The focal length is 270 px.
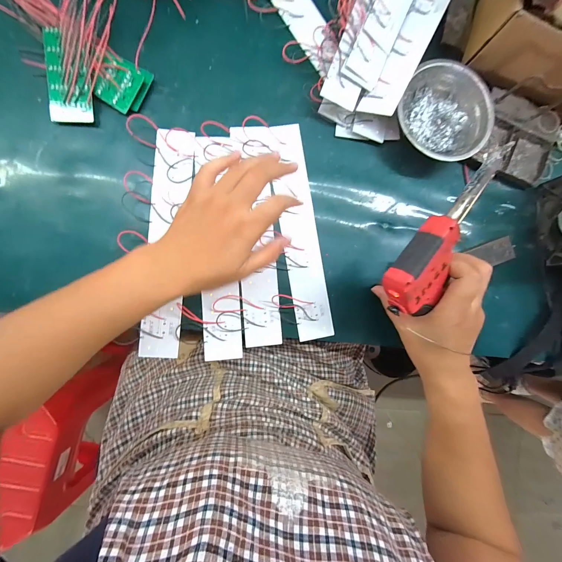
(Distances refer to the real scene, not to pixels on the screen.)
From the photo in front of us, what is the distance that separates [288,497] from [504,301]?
1.324 feet

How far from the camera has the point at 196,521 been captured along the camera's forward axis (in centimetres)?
16.6

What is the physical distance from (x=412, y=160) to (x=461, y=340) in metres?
0.248

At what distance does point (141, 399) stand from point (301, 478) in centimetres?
25.9

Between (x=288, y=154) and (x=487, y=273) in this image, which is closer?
(x=487, y=273)

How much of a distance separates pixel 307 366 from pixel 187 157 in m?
0.325

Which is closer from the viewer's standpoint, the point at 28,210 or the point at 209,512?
the point at 209,512

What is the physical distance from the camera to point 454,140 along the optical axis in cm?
37.2

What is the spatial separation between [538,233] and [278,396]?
0.423 meters

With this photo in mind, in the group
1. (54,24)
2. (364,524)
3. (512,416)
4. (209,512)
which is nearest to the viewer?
(209,512)

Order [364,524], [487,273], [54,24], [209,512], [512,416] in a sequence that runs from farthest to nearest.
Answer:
[512,416] > [54,24] > [487,273] > [364,524] > [209,512]

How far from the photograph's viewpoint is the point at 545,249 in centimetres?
37.0

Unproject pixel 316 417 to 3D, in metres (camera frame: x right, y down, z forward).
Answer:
(0.046, 0.175, 0.345)

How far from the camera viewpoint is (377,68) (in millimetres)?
338

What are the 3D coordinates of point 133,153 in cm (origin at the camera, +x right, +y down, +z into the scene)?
(-18.1, -15.6, 33.1)

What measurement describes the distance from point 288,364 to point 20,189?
396 mm

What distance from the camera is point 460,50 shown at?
1.237 feet

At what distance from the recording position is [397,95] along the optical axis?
331 millimetres

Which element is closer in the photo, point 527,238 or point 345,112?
point 345,112

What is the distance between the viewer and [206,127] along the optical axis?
1.083 feet

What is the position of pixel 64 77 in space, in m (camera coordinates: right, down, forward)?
(-0.250, -0.236, 0.312)

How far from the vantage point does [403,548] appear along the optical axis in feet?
0.639

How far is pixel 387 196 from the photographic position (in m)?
0.369
